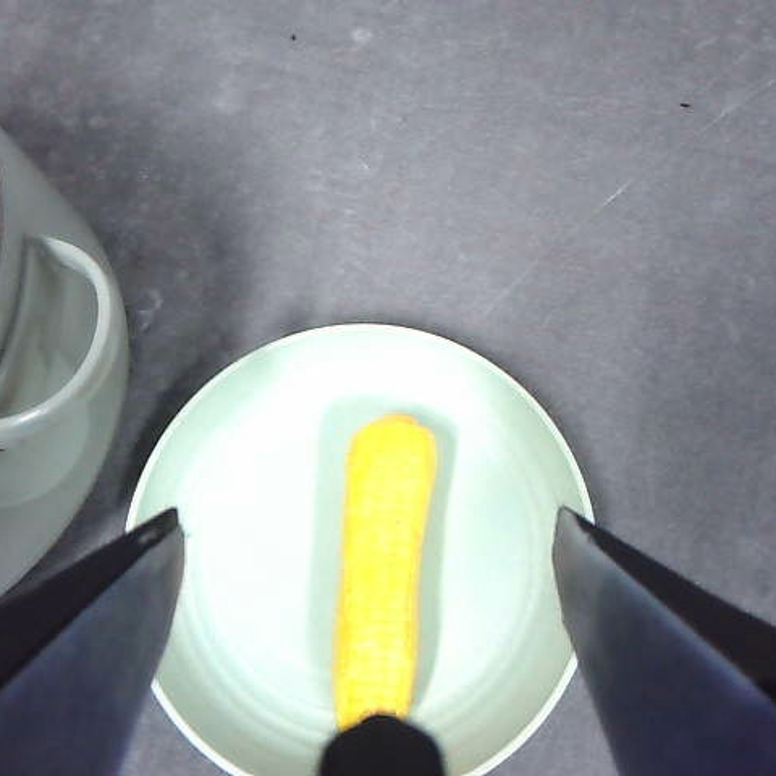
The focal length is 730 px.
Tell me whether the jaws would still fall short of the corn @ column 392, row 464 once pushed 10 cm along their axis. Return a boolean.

True

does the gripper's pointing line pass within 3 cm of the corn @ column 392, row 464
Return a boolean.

False

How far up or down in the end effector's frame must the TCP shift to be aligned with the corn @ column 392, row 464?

Down by 6.7 cm

